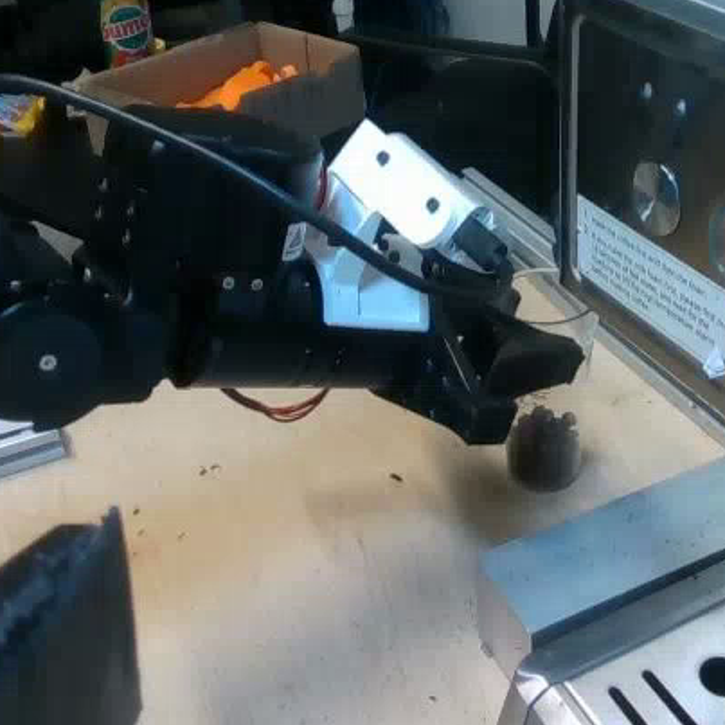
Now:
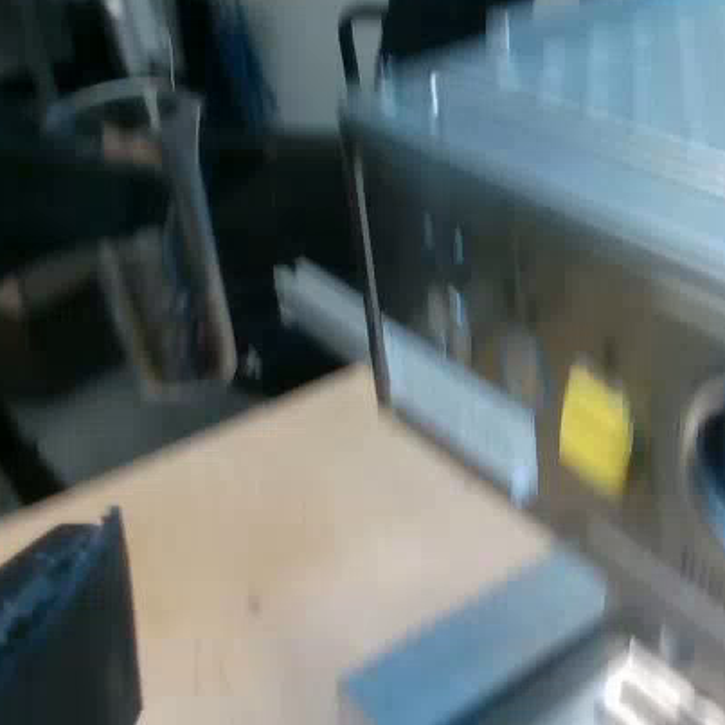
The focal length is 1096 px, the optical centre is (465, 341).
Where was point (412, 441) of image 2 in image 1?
hidden
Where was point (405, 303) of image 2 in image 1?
[605, 182]
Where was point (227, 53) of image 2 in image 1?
out of view
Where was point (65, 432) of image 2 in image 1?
hidden
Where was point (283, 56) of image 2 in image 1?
out of view
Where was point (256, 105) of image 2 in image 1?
[430, 22]
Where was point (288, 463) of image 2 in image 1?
hidden
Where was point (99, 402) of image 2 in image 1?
hidden
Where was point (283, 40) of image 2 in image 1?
out of view
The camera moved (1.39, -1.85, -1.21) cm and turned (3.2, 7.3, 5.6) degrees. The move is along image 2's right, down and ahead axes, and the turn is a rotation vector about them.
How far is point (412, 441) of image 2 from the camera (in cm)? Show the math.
Same point in image 1: hidden, so can't triangulate
Depth ≈ 72.3 cm
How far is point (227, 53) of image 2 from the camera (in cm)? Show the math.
Same point in image 1: out of view, so can't triangulate
Depth ≈ 243.9 cm
